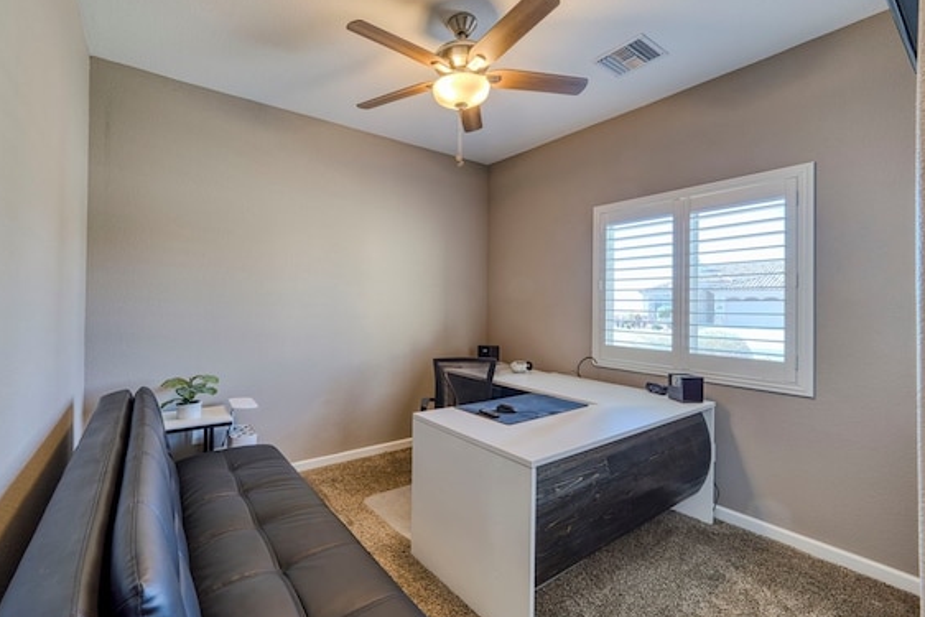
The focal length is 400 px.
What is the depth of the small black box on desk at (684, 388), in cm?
233.0
